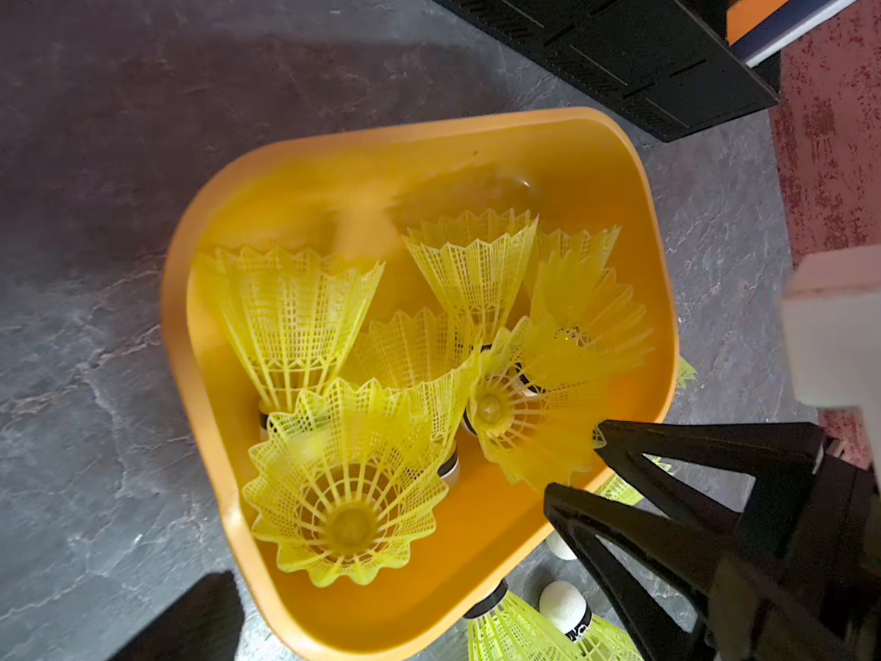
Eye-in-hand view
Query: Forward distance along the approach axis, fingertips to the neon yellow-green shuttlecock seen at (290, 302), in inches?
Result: 3.3 in.
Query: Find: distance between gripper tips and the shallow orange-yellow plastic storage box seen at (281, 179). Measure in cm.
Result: 12.7 cm.
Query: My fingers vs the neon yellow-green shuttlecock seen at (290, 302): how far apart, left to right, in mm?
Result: 61 mm to the left.
